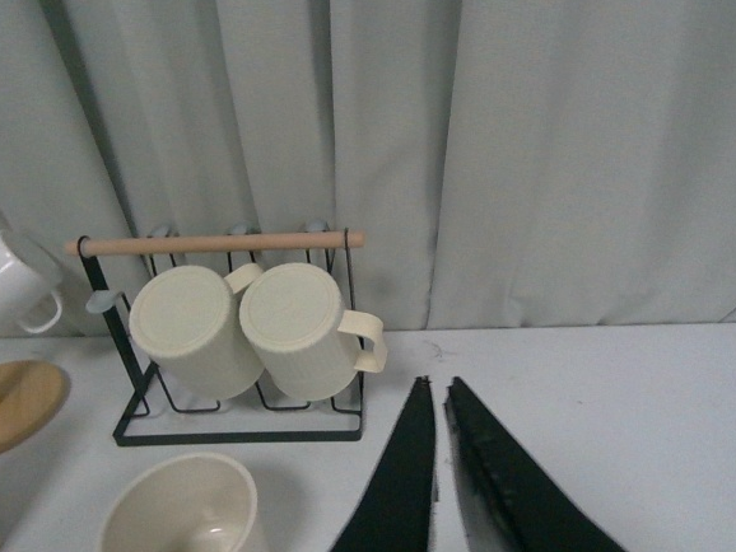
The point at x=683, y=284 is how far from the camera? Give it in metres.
0.517 m
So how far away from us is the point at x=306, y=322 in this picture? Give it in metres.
0.356 m
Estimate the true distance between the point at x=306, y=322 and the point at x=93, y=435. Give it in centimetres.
27.1 cm
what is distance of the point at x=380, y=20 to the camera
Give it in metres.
0.366 m
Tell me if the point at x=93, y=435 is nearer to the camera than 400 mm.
No
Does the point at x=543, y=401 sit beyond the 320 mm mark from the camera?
Yes
